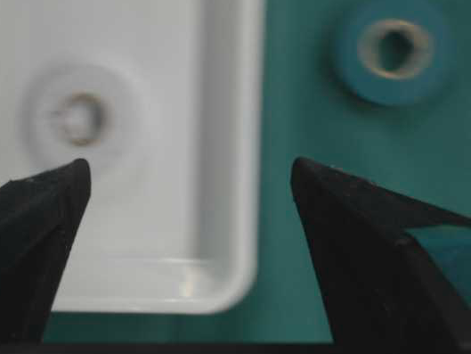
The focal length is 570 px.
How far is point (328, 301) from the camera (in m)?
0.133
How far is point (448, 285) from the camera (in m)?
0.087
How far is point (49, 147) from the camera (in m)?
0.388
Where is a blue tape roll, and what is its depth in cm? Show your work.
Location: (410, 17)
Edge pixels: (336, 54), (451, 48)
Apparent size = √((451 − 336)² + (54 − 48)²) = 115 px
Physical size ≈ 7.4 cm
Distance = focal length × physical size ÷ apparent size = 570 × 7.4 ÷ 115 = 36.7 cm
